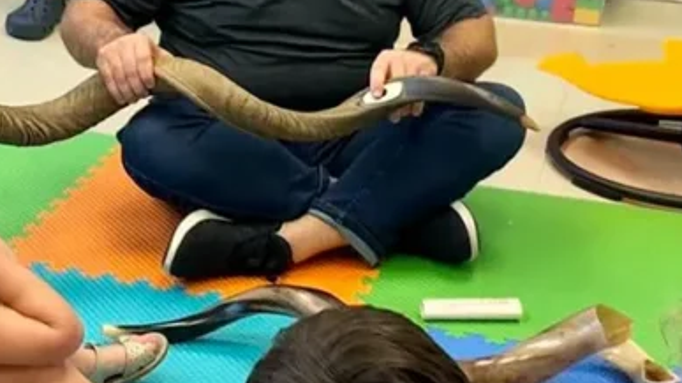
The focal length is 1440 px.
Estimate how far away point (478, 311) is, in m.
2.479
